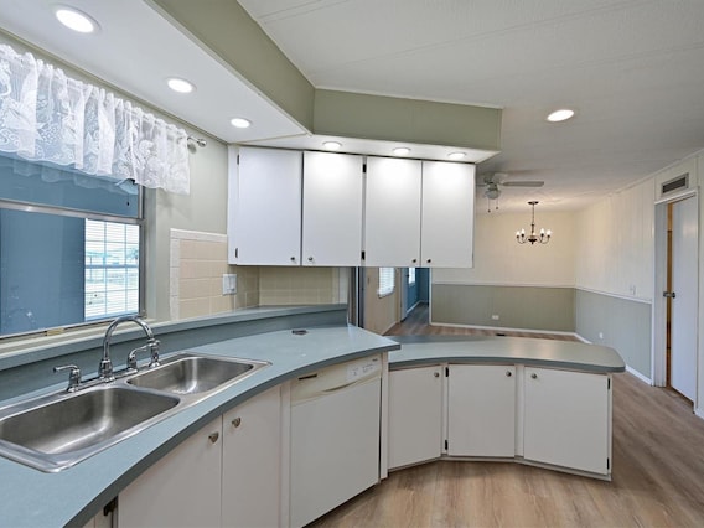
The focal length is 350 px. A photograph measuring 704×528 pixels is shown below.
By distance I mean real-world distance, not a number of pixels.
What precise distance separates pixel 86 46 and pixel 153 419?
1.34 meters

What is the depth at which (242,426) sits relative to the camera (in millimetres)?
1348

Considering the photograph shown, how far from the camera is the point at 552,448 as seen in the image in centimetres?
222

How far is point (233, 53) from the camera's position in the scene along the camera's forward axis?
141 centimetres

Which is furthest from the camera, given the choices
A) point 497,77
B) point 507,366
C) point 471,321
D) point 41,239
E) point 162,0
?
point 471,321

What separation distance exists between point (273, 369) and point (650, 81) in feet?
8.41

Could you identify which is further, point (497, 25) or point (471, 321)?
point (471, 321)

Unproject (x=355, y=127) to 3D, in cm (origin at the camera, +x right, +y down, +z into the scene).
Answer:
(2, -84, 213)

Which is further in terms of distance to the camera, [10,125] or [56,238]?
[56,238]

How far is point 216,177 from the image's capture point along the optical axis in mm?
2236

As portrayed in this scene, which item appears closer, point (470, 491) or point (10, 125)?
point (10, 125)

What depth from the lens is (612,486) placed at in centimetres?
213

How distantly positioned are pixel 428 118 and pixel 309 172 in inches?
33.4

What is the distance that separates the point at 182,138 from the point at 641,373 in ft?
17.5

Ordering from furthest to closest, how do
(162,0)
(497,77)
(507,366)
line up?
(507,366) → (497,77) → (162,0)

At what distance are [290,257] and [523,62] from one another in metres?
1.72

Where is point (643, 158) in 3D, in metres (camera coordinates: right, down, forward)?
(2.82, -1.02, 3.33)

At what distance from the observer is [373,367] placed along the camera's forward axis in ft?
6.60

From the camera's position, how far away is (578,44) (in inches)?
63.6

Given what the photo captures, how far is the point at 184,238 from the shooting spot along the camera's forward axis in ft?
6.62

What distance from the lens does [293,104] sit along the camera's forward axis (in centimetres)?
188

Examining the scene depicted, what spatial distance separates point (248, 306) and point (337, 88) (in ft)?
5.13

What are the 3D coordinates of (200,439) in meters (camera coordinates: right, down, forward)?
(-0.50, 0.57, 1.14)
